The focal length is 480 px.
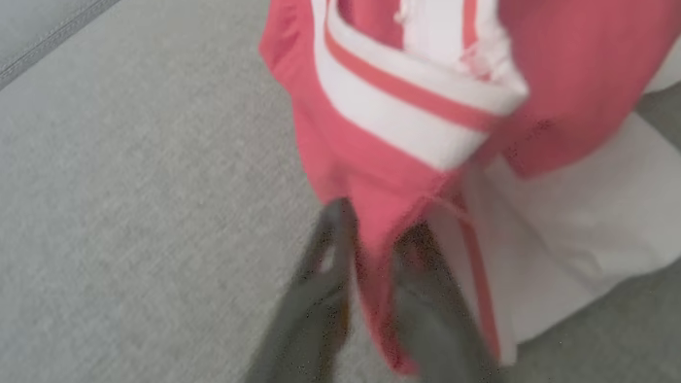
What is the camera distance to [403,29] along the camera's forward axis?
0.099 metres

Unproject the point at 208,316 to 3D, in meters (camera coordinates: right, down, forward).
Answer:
(-0.039, 0.037, 0.145)

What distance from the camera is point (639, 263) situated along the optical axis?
0.113m

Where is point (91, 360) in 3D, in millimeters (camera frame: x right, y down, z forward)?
(-76, 52, 151)

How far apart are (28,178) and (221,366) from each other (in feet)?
0.498

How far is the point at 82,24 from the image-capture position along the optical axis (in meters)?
0.511

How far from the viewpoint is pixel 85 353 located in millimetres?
153

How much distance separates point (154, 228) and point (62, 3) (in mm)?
466

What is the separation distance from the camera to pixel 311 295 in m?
0.079

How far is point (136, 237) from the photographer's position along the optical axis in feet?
0.567

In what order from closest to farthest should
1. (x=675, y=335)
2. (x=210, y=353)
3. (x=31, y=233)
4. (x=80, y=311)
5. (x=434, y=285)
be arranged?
1. (x=434, y=285)
2. (x=675, y=335)
3. (x=210, y=353)
4. (x=80, y=311)
5. (x=31, y=233)

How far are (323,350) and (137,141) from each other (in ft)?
0.541

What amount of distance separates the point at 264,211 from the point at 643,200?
11.2 centimetres

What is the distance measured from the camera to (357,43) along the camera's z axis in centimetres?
9.7

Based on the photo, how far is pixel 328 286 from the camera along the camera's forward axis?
3.17 inches

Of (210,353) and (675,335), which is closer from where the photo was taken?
(675,335)

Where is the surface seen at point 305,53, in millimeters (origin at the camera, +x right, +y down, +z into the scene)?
(-10, -38, 132)

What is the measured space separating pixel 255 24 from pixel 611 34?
17.4 centimetres

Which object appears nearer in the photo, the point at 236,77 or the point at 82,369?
the point at 82,369

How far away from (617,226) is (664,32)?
0.166 ft

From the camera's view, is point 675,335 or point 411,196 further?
point 675,335

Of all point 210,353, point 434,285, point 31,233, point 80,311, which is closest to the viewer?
point 434,285

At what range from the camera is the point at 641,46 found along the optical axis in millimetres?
91
